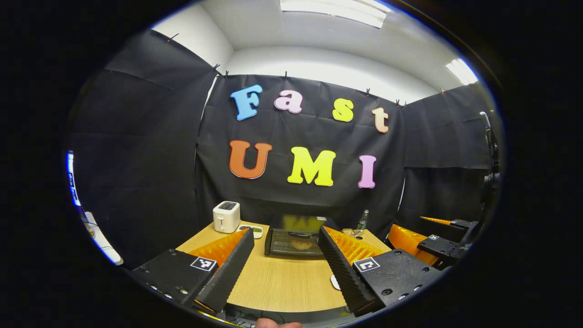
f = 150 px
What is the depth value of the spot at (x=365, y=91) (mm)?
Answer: 1085 mm.
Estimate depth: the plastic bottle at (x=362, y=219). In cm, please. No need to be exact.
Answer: Close to 78 cm.
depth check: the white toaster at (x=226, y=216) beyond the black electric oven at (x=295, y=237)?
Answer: yes
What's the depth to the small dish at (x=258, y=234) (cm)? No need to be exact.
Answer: 73 cm, roughly.
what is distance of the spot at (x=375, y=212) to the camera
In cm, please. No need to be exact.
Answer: About 99 cm from the camera.
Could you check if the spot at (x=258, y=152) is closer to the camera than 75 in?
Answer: yes
